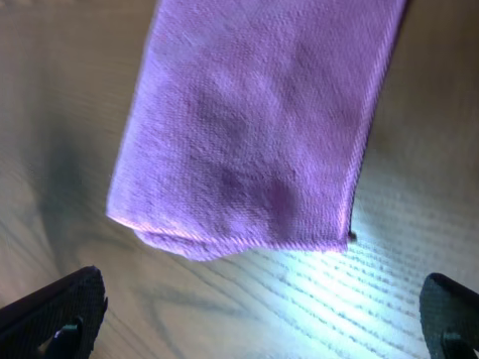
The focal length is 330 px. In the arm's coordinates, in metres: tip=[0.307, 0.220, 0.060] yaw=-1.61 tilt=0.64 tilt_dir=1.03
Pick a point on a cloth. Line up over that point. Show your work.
Cloth: at (239, 160)
Spot straight below the gripper: (340, 236)
Offset right in the image ~ -0.044 m
Offset up in the image ~ 0.033 m
Image right, in the arm's axes = (cos(yaw), sin(yaw)) = (cos(-1.61), sin(-1.61)) = (-0.039, -0.999)
Image up, in the arm's axes = (-sin(yaw), cos(yaw)) = (0.999, -0.039)
Move = offset right * image right + offset up * image up = -0.044 * (-0.039, -0.999) + 0.033 * (0.999, -0.039) = (0.035, 0.043) m
New position = tip + move = (0.307, 0.220) + (0.035, 0.043) = (0.342, 0.263) m
Distance to move = sqrt(0.035**2 + 0.043**2) = 0.055 m
Lined up to begin with (within 0.02 m)? 0.055 >= 0.02, so no
